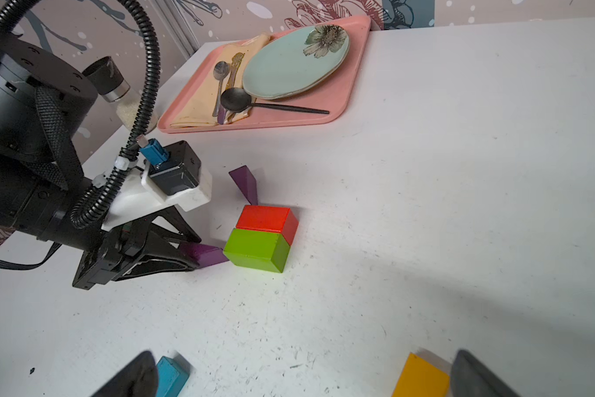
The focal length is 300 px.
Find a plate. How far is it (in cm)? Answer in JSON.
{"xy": [293, 64], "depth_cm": 53.1}
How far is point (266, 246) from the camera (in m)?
0.297
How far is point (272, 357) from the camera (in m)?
0.262
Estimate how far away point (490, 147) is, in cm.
31.3
